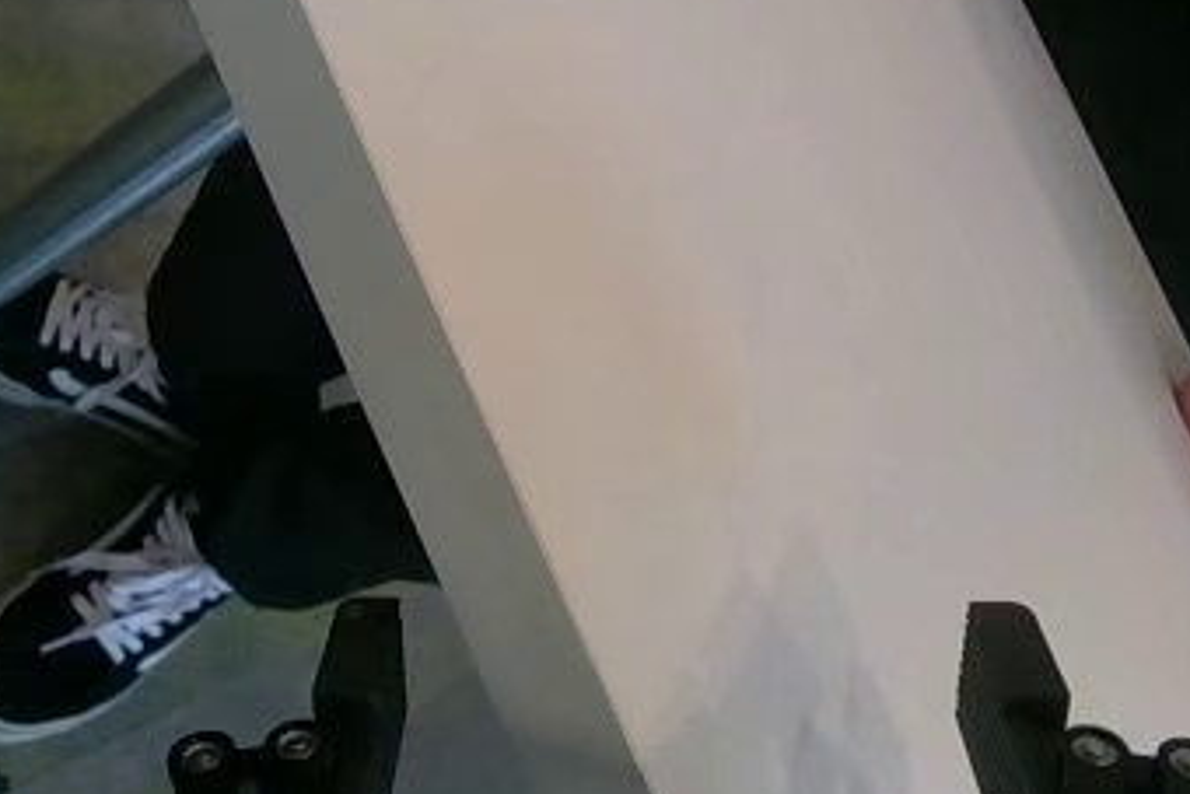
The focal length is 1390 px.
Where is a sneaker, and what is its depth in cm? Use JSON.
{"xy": [68, 641], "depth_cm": 91.0}
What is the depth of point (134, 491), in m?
1.06
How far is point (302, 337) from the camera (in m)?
0.91
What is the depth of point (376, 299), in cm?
15.2
